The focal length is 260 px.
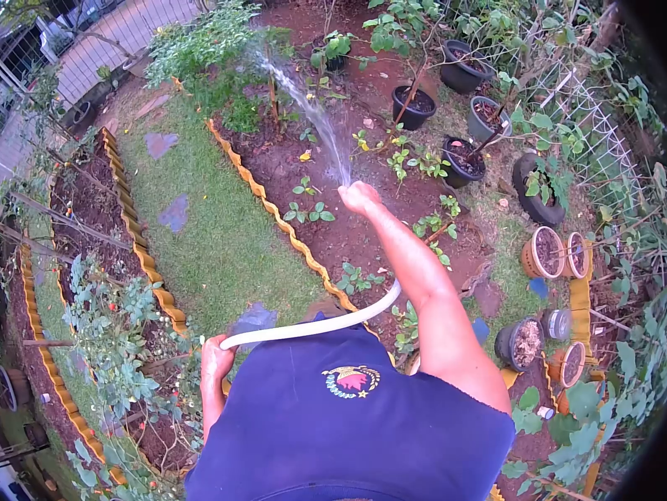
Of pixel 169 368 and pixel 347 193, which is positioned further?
pixel 169 368

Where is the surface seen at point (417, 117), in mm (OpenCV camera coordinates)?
(731, -1105, 1868)

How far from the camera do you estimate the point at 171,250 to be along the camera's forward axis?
4.775 feet

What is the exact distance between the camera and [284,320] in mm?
1442

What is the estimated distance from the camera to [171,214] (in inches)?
59.99

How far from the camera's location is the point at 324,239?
151.7cm

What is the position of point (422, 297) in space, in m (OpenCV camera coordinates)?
(0.151, 0.079, 0.410)

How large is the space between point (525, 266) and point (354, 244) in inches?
58.19

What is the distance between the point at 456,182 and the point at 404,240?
1624mm

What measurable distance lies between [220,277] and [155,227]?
2.140 feet

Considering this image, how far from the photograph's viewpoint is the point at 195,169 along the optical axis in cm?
161.0

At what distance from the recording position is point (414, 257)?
0.431 metres

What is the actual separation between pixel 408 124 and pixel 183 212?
1.925 m

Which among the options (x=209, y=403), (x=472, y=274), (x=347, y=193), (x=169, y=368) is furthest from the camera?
(x=472, y=274)

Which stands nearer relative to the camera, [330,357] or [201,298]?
[330,357]

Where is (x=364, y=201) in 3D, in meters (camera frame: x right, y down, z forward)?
(0.067, -0.105, 0.541)

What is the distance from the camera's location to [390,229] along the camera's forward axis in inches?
18.91

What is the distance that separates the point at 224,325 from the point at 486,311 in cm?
178.8

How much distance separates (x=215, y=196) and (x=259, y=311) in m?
0.818

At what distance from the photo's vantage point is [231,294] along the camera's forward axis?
145.0 centimetres

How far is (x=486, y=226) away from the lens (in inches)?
71.54

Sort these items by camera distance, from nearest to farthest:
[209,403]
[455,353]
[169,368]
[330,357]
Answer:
[455,353] → [330,357] → [209,403] → [169,368]

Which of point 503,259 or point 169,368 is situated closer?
point 169,368
